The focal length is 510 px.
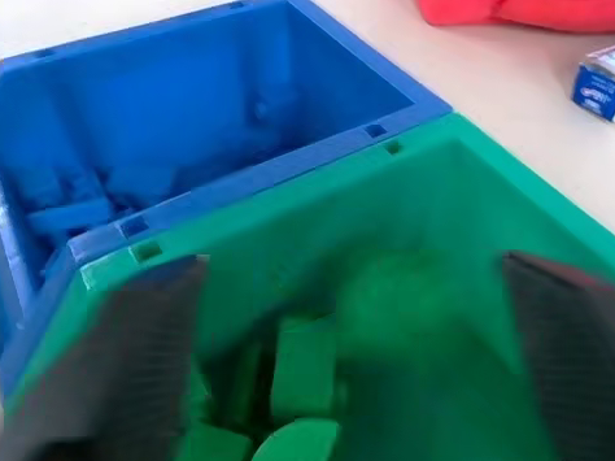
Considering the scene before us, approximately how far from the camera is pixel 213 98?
0.253 meters

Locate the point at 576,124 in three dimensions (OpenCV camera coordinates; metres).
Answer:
(0.161, -0.064, 0.299)

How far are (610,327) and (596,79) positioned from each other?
27.9 centimetres

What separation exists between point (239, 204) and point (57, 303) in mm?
55

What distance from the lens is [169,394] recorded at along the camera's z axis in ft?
0.260

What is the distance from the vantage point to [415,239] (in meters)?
0.195

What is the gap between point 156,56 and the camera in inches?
8.98

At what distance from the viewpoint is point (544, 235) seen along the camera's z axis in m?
0.151

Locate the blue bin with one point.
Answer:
[182, 98]

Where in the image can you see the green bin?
(492, 308)

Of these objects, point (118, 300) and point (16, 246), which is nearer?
point (118, 300)

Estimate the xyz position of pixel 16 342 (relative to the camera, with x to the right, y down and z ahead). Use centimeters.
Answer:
(-8.3, 3.2, 15.0)

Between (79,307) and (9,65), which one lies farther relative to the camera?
(9,65)

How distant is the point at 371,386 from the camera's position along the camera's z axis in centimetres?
18.2

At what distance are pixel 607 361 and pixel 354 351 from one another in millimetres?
130

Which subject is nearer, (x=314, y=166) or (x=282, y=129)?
(x=314, y=166)

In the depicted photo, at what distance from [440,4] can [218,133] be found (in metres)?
0.208

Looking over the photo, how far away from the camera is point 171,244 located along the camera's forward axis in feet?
0.466

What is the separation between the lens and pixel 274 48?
9.95 inches
